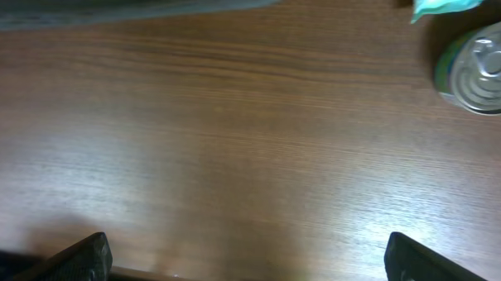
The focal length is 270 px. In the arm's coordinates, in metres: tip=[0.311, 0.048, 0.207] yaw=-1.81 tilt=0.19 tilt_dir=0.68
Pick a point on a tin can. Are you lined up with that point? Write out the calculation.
Tin can: pixel (475, 79)
Where the gripper would land: (280, 120)
Error right in the image ≈ 0.166 m
Error up in the image ≈ 0.049 m
Image right, in the arm's axes = (cos(yaw), sin(yaw)) = (cos(-1.81), sin(-1.81)) = (-0.237, -0.972)
Image up, in the arm's axes = (-sin(yaw), cos(yaw)) = (0.972, -0.237)
Move = error right * image right + error up * image up = 0.166 * (-0.237, -0.972) + 0.049 * (0.972, -0.237) = (0.008, -0.173) m
Target = tip + move = (0.311, 0.048) + (0.008, -0.173) = (0.319, -0.125) m
Distance to move = sqrt(0.008^2 + (-0.173)^2) = 0.173 m
Lined up (within 0.02 m)? 0.173 >= 0.02, so no
